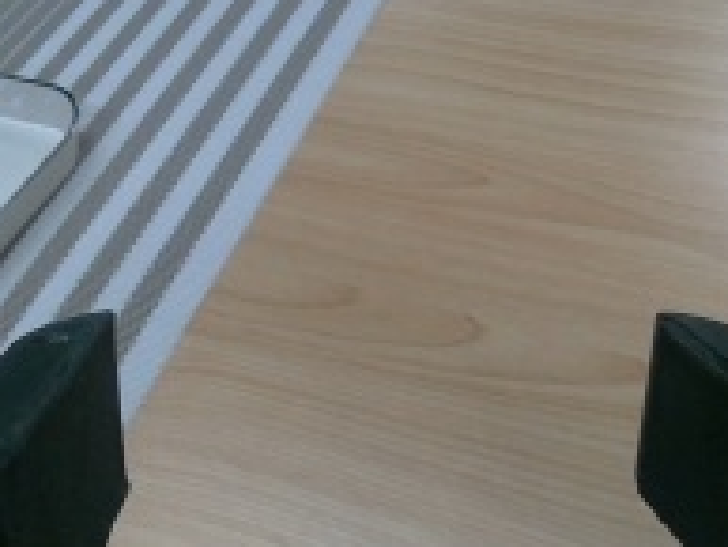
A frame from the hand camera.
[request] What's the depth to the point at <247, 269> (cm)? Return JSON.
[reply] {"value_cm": 27.9}
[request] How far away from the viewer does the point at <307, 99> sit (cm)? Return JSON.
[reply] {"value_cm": 33.5}
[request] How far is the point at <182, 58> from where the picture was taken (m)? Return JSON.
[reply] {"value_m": 0.363}
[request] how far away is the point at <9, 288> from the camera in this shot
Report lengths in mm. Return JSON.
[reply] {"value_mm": 285}
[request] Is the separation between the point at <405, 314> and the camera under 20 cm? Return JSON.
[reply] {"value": false}
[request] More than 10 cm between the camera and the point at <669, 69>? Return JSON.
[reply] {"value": true}
